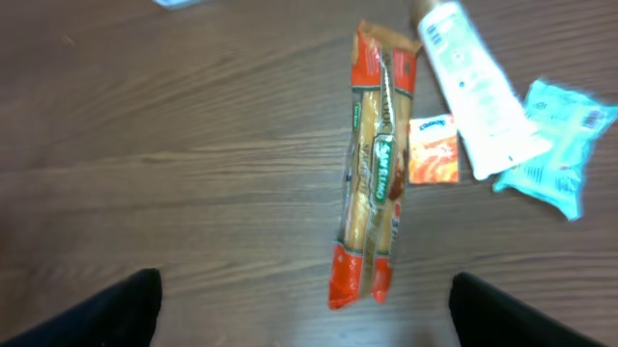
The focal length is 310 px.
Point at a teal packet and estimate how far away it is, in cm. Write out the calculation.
Location: (572, 119)
Opposite edges: (538, 198), (578, 91)
Span in pixels = √((578 − 538)² + (198 − 91)²) = 114 px
Real span ≈ 12.7 cm
Distance = focal length × real span / span in pixels = 310 × 12.7 / 114 = 34.5 cm
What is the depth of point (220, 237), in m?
0.437
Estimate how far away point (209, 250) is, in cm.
44.1
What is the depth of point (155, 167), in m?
0.467
